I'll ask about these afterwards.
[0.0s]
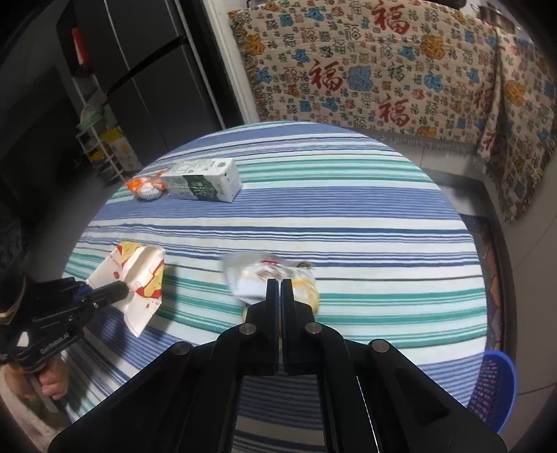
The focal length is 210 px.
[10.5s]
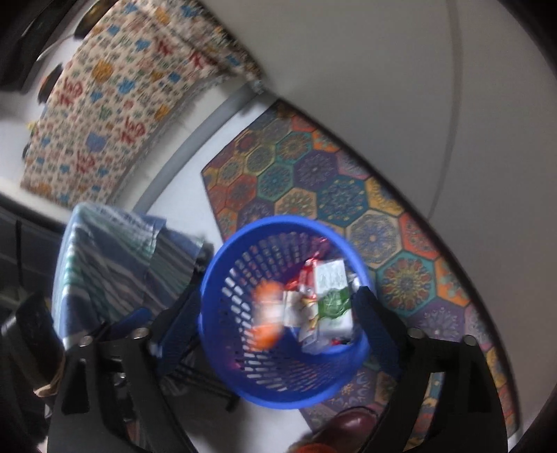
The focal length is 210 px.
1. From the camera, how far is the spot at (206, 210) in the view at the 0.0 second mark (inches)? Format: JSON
{"answer_in": 10.3}
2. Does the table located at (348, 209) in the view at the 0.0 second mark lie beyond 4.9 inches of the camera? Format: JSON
{"answer": true}
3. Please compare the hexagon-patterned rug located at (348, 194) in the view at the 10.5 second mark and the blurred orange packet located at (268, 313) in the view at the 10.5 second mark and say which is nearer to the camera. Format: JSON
{"answer": "blurred orange packet"}
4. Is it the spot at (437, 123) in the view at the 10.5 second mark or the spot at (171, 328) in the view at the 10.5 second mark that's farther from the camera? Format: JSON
{"answer": "spot at (437, 123) in the view at the 10.5 second mark"}
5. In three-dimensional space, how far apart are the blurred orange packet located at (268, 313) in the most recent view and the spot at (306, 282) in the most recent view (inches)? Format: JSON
{"answer_in": 3.9}
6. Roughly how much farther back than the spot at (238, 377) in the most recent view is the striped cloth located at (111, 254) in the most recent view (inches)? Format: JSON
{"answer_in": 2.2}
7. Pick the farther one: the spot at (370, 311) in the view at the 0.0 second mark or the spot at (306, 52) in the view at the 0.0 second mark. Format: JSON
{"answer": "spot at (306, 52) in the view at the 0.0 second mark"}
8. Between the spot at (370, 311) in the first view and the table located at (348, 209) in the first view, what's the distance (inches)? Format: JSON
{"answer_in": 4.3}
